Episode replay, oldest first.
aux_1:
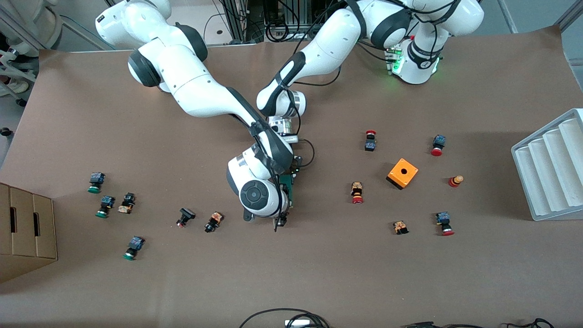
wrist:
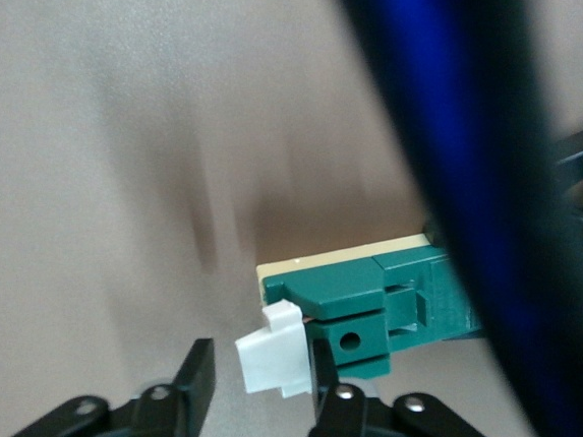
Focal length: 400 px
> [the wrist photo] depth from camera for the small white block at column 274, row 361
154 mm
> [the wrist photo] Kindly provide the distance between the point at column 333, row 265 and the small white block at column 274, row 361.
50 mm
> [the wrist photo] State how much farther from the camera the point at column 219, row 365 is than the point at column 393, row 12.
30 mm
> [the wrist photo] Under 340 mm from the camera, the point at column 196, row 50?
yep
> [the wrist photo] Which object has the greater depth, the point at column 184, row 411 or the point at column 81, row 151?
the point at column 81, row 151
